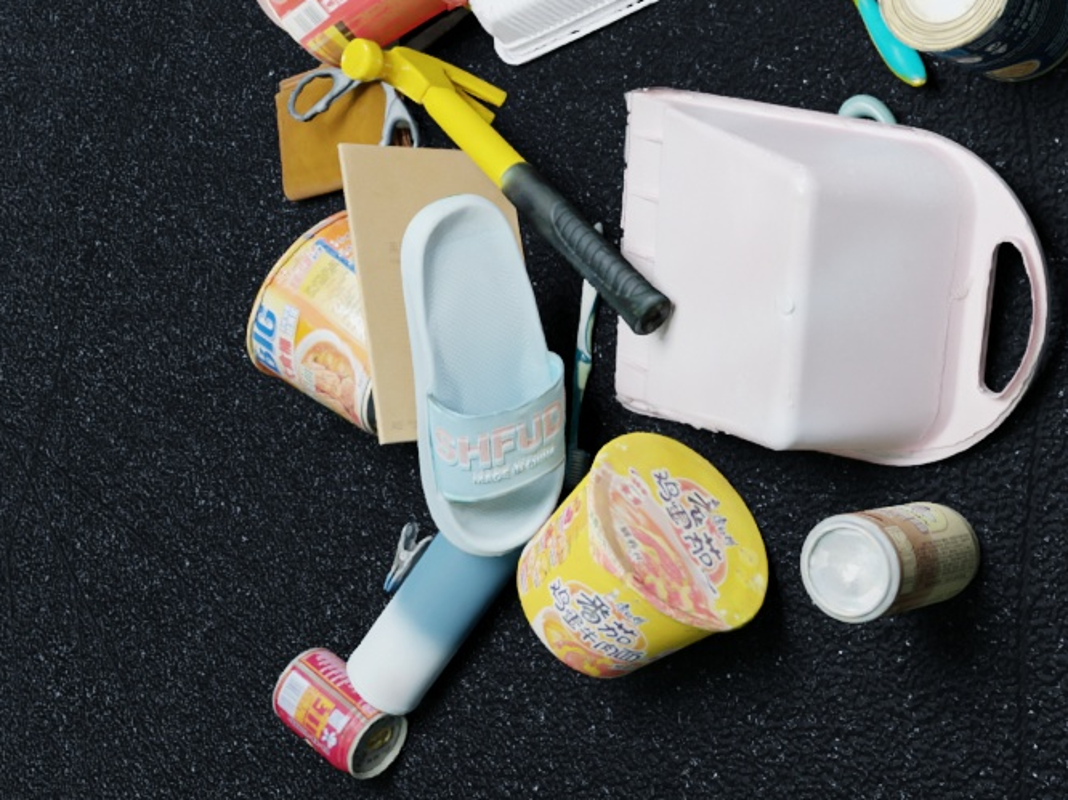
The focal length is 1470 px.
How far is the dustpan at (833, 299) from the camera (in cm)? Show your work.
Edge pixels: (616, 338), (1047, 338)
Actual span across the line of sight ≈ 26.8 cm
Apparent span = 1047 - 616 = 431 px
Depth = focal length * actual span / apparent span = 1470 * 26.8 / 431 = 91.4 cm
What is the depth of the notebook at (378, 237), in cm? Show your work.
Edge pixels: (363, 144), (405, 443)
Actual span across the line of sight ≈ 21.5 cm
Apparent span = sqrt((405 - 363)^2 + (443 - 144)^2) = 302 px
Depth = focal length * actual span / apparent span = 1470 * 21.5 / 302 = 104.7 cm
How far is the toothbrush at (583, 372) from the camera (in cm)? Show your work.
Edge pixels: (586, 279), (576, 483)
Actual span across the line of sight ≈ 14.5 cm
Apparent span = sqrt((586 - 576)^2 + (483 - 279)^2) = 204 px
Depth = focal length * actual span / apparent span = 1470 * 14.5 / 204 = 104.5 cm
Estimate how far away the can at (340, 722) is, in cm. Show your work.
Edge pixels: (286, 666), (391, 763)
Actual span across the line of sight ≈ 11.3 cm
Apparent span = sqrt((391 - 286)^2 + (763 - 666)^2) = 143 px
Depth = focal length * actual span / apparent span = 1470 * 11.3 / 143 = 116.2 cm
